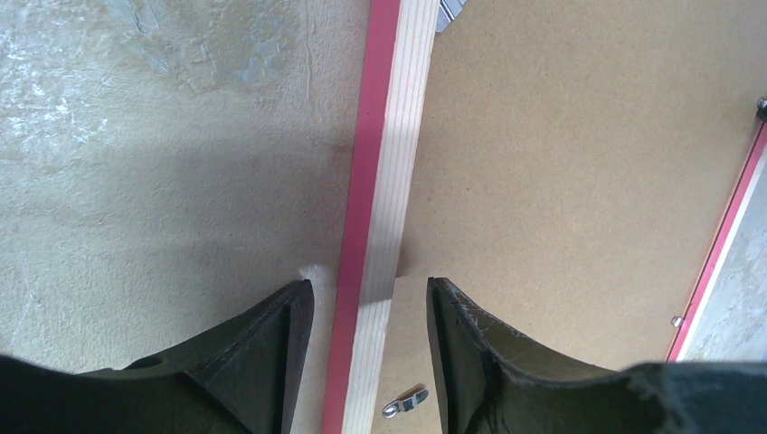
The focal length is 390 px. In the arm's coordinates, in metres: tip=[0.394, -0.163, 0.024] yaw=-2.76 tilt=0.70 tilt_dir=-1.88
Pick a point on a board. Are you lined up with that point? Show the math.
Board: at (561, 163)
Spot straight below the gripper: (369, 286)
Offset right in the picture ≈ 0.111 m
Offset up in the picture ≈ 0.037 m
Picture right, in the arm's axes = (cos(yaw), sin(yaw)) = (cos(-2.76), sin(-2.76)) = (-0.928, -0.372)
Picture up, in the arm's axes = (-sin(yaw), cos(yaw)) = (0.372, -0.928)
Move = offset right * picture right + offset up * picture up = 0.111 * (-0.928, -0.372) + 0.037 * (0.372, -0.928) = (-0.089, -0.076) m
Target = tip + move = (0.394, -0.163) + (-0.089, -0.076) = (0.305, -0.239) m
Length of the move = sqrt((-0.089)^2 + (-0.076)^2) = 0.117 m
Lined up (within 0.02 m)? 0.117 >= 0.02, so no
